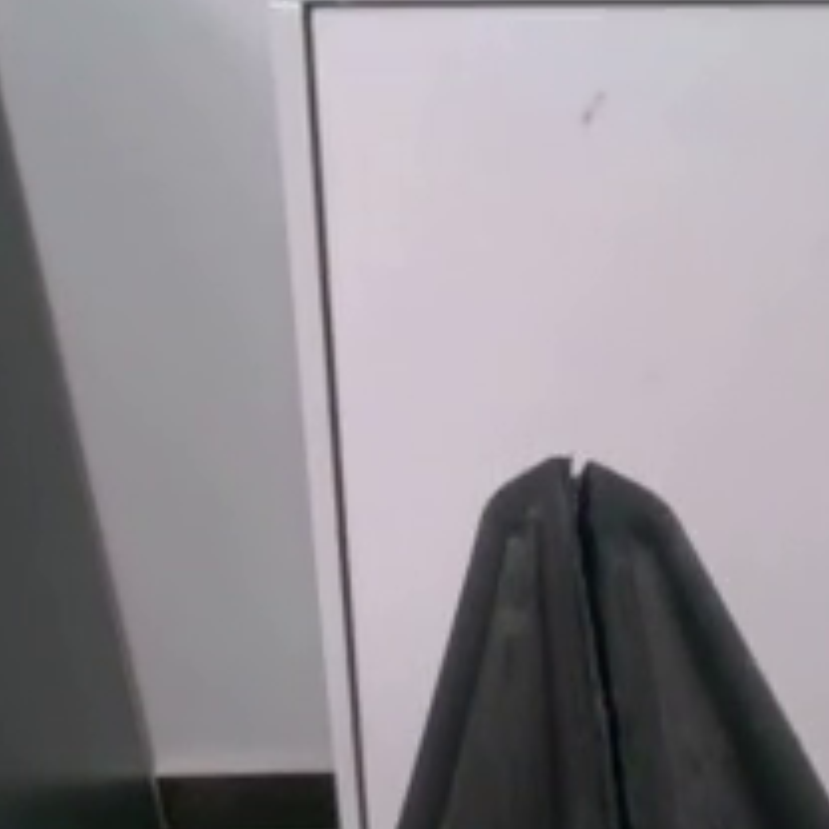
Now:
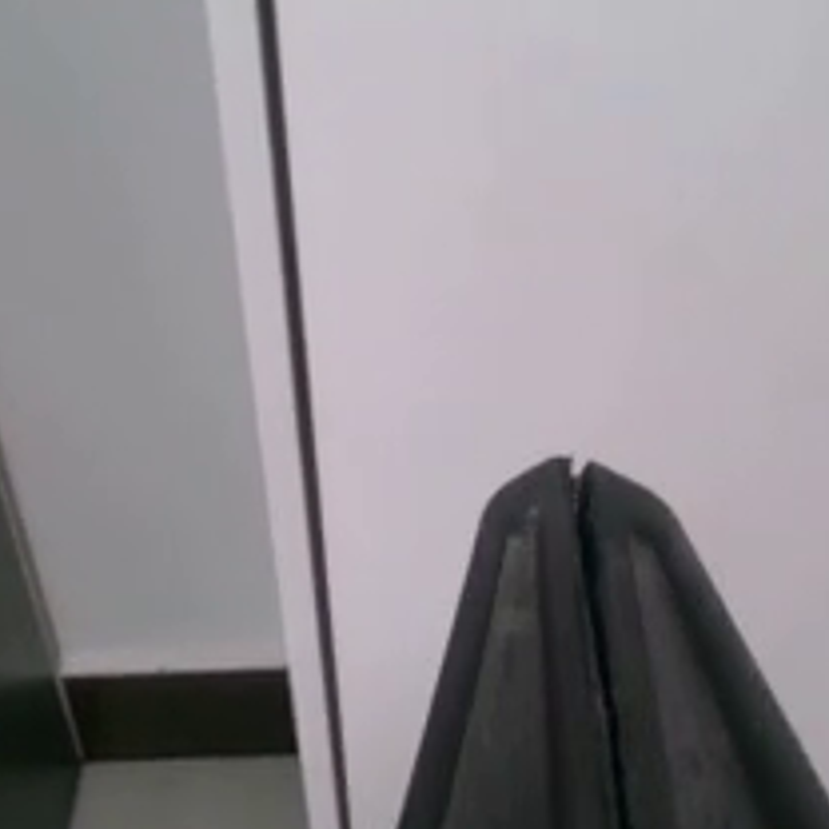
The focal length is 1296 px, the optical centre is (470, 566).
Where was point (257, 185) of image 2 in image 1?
[334, 615]
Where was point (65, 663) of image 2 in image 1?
[158, 766]
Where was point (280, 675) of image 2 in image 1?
[318, 774]
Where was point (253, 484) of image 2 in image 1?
[302, 646]
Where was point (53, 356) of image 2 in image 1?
[165, 566]
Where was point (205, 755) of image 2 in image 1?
out of view
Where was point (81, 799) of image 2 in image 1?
out of view
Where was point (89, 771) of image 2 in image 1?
out of view
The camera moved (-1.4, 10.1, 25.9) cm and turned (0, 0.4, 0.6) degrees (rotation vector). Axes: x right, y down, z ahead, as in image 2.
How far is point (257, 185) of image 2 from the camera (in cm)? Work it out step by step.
Same point in image 1: (334, 615)
Lens distortion: small
Without the rotation = (334, 615) rotated by (0, -0.4, -0.6) degrees = (325, 617)
Parallax in y = 617 - 185 = 432 px
Pixels from centre = 617 - 566 = 51 px
Depth = (focal length * move down - pixels from centre * move ahead) / parallax = (1296 * 10.1 - 51 * 25.9) / 432 = (13089.6 - 1320.9) / 432 = 11768.7 / 432 = 27.2 cm
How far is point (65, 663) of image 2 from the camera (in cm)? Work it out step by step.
Same point in image 1: (158, 766)
Lens distortion: small
Without the rotation = (158, 766) rotated by (0, -0.4, -0.6) degrees = (151, 770)
Parallax in y = 770 - 663 = 107 px
Pixels from centre = 770 - 566 = 204 px
Depth = (focal length * move down - pixels from centre * move ahead) / parallax = (1296 * 10.1 - 204 * 25.9) / 107 = (13089.6 - 5283.6) / 107 = 7806 / 107 = 73.0 cm
